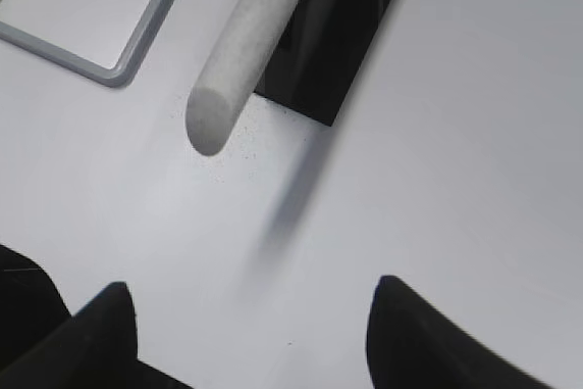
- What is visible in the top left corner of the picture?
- A grey frame with a rounded corner
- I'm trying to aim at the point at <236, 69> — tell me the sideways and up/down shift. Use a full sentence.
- The move is 0.4 centimeters to the left and 4.6 centimeters up.
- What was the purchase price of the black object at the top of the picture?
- The photo does not reveal its price.
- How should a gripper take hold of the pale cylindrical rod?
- It should close its fingers gently across the sides of the rod so that it does not roll or slip.
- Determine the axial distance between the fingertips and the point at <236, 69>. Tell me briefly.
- 8.7 centimeters forward.
